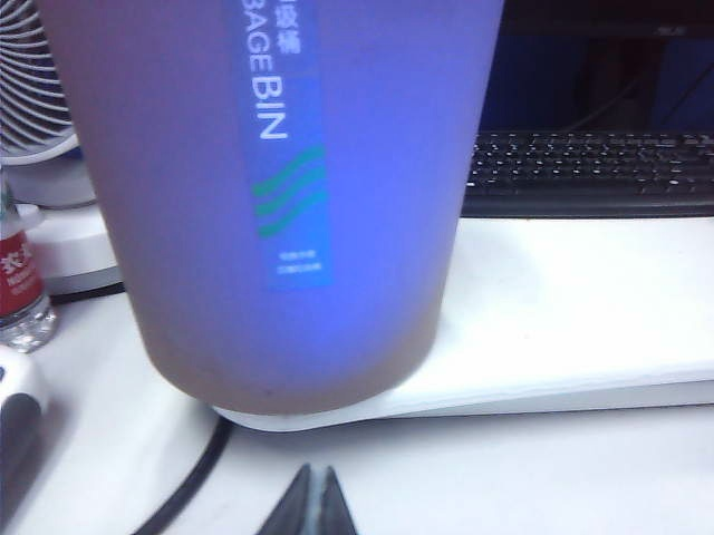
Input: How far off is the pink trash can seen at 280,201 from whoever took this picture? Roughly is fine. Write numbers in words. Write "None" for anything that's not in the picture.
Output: Seventeen centimetres.
